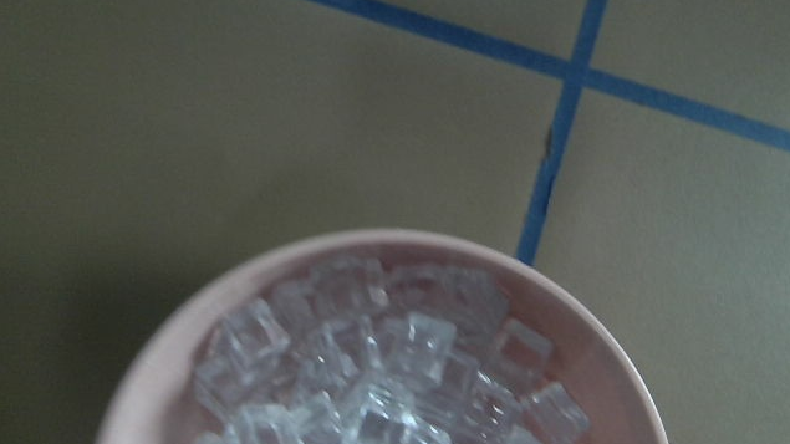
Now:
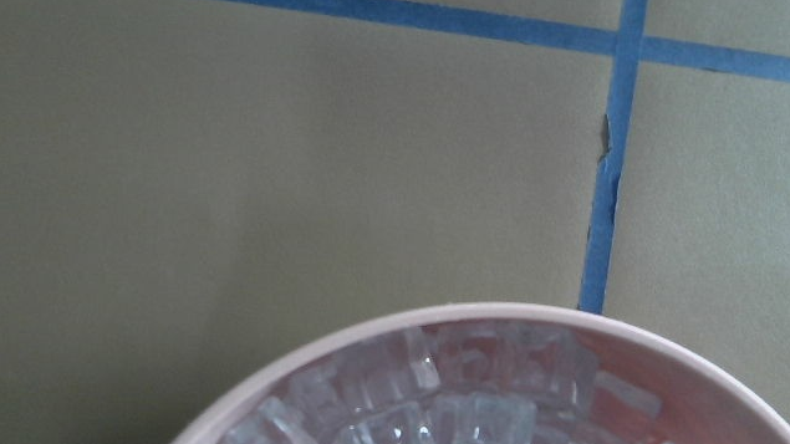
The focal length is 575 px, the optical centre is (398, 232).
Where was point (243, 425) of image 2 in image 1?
[235, 317]
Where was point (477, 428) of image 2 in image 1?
[411, 342]
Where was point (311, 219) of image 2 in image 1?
[302, 174]
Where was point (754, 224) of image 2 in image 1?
[656, 231]
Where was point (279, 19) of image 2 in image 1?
[299, 7]
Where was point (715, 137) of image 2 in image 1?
[635, 157]
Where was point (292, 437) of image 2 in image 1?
[268, 333]
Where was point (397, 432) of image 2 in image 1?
[350, 340]
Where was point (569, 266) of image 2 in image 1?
[505, 244]
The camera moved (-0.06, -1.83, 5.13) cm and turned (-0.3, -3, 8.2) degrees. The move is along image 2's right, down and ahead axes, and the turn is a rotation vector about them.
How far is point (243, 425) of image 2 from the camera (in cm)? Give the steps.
Same point in image 1: (235, 317)
Lens distortion: small
Without the rotation = (235, 317) rotated by (0.3, 3, -8.2) degrees = (280, 333)
Parallax in y = 333 - 425 = -92 px
Pixels from centre = 333 - 232 = 101 px
Depth = (focal length * move down - pixels from centre * move ahead) / parallax = (575 * (-1.83) - 101 * 5.13) / (-92) = (-1052.25 - 518.13) / (-92) = -1570.38 / (-92) = 17.1 cm
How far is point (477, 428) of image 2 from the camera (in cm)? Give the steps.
Same point in image 1: (411, 342)
Lens distortion: small
Without the rotation = (411, 342) rotated by (0.3, 3, -8.2) degrees = (456, 334)
Parallax in y = 334 - 428 = -94 px
Pixels from centre = 334 - 232 = 102 px
Depth = (focal length * move down - pixels from centre * move ahead) / parallax = (575 * (-1.83) - 102 * 5.13) / (-94) = (-1052.25 - 523.26) / (-94) = -1575.51 / (-94) = 16.8 cm
